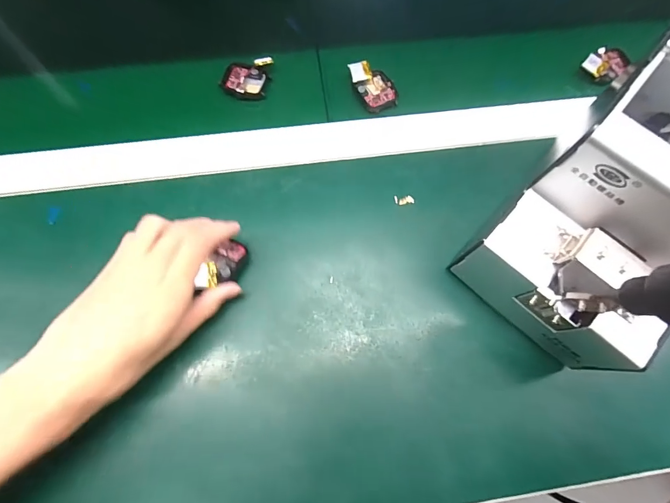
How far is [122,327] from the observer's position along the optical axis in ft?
0.772

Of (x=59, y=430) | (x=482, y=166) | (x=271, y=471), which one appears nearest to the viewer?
(x=59, y=430)

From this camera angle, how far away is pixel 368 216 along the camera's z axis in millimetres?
341

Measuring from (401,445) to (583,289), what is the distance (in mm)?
172

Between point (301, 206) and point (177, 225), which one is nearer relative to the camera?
point (177, 225)

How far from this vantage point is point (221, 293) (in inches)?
11.15

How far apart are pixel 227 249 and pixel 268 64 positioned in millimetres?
204

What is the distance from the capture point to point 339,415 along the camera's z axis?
29.1cm

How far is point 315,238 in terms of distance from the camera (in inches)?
13.14

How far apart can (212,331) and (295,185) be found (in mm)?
149

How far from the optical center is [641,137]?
0.203 m

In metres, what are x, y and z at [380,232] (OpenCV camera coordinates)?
(0.042, -0.017, 0.338)

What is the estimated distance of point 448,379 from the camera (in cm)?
30.3

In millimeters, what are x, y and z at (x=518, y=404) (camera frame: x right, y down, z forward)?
(149, 124, 299)

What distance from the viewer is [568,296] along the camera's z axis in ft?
0.798

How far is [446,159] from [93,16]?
0.951 meters

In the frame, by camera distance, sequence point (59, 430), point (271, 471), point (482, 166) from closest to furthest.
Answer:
1. point (59, 430)
2. point (271, 471)
3. point (482, 166)

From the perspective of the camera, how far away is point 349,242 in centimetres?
33.3

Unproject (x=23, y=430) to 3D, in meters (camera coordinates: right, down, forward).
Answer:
(-0.186, 0.107, 0.219)

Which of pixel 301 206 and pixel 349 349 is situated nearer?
pixel 349 349

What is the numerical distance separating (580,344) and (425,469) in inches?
5.76

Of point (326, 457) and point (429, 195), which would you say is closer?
point (326, 457)

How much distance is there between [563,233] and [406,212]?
0.425ft
